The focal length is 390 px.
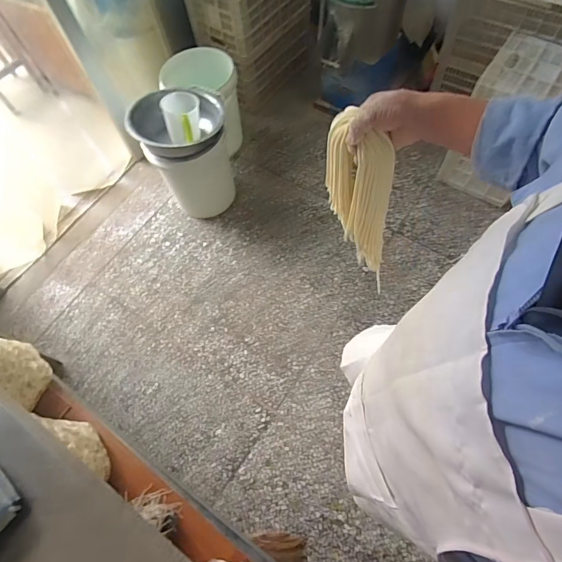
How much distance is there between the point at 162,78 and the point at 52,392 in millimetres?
1323

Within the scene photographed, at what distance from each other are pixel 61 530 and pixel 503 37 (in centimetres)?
204.9

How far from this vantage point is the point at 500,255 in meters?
0.274

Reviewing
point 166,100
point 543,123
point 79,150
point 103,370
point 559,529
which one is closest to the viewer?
point 559,529

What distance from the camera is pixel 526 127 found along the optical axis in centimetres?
43.7

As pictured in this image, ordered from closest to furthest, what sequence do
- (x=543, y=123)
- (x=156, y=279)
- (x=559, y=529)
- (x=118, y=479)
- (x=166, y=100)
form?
(x=559, y=529)
(x=543, y=123)
(x=118, y=479)
(x=166, y=100)
(x=156, y=279)

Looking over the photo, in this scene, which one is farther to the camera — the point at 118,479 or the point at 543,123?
the point at 118,479

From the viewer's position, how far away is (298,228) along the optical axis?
1699mm

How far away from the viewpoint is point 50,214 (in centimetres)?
178.9

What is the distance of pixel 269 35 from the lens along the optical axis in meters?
1.829

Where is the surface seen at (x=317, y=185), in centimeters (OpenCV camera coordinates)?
(16.6, -43.8, 180.6)

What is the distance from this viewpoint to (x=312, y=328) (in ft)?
4.843

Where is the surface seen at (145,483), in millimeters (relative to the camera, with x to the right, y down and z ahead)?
(-340, 509, 988)

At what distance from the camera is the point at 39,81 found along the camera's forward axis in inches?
85.87

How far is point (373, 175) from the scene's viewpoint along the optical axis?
57.8 centimetres

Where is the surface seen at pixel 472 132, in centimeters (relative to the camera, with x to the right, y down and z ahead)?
(24.1, -18.7, 49.5)

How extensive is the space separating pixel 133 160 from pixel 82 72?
41.4 centimetres

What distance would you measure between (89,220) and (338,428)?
57.15 inches

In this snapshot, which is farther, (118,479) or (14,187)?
(14,187)

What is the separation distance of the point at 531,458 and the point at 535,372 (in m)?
0.046

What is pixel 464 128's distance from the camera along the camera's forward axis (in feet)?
1.622

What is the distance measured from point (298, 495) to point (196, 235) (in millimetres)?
1074

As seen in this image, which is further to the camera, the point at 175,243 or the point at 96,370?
the point at 175,243
